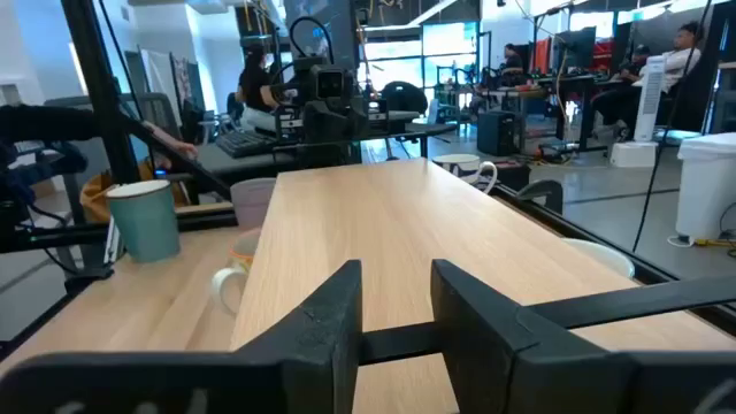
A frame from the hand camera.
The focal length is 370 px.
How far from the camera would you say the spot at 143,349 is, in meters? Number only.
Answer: 0.40
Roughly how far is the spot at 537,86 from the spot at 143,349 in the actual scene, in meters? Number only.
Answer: 5.44
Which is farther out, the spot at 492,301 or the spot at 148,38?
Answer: spot at 148,38
